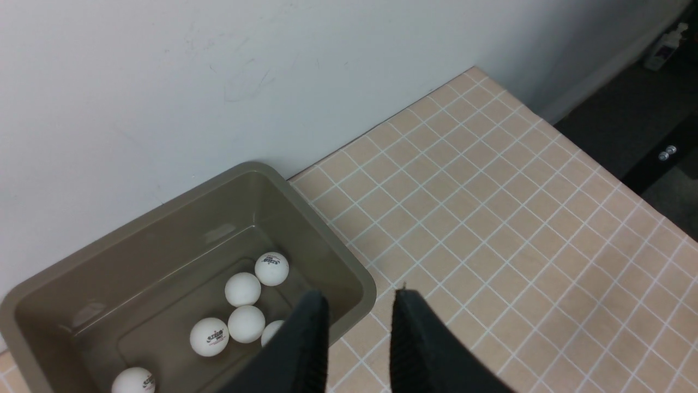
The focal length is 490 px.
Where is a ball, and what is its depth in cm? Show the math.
Pixel: (272, 263)
Edge pixels: (254, 269), (288, 269)
Apparent span = 288 - 254 = 34 px
Real span ≈ 3.9 cm
Distance = focal length · real span / apparent span = 490 · 3.9 / 34 = 56.2 cm
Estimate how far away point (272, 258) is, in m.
0.573
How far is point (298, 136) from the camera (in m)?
0.624
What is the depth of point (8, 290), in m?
0.461
